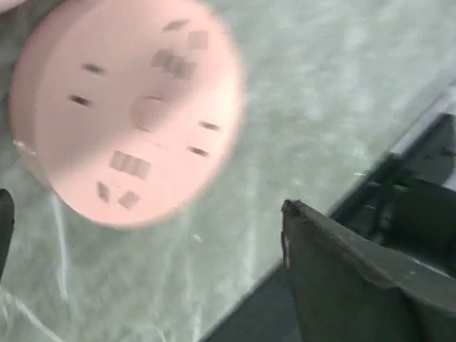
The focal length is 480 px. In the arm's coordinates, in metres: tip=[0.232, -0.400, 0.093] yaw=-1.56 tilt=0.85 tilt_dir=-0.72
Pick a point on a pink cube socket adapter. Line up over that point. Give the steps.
Pink cube socket adapter: pixel (127, 94)
Going straight down, the gripper lands at: (77, 169)
Gap right in the picture: about 0.022 m
Gap up in the picture: about 0.027 m
Picture right, in the arm's axes = (cos(yaw), sin(yaw)) = (cos(-1.56), sin(-1.56)) = (0.011, -1.000)
Picture up, in the arm's axes = (-sin(yaw), cos(yaw)) = (1.000, 0.011)
Move = gap right * picture right + gap up * picture up = 0.022 * (0.011, -1.000) + 0.027 * (1.000, 0.011) = (0.027, -0.022) m
New position = tip + move = (0.232, -0.400) + (0.027, -0.022) = (0.259, -0.422) m
Length of the move = sqrt(0.027^2 + (-0.022)^2) = 0.035 m
Lined up before the move (within 0.02 m)? 0.035 >= 0.02, so no
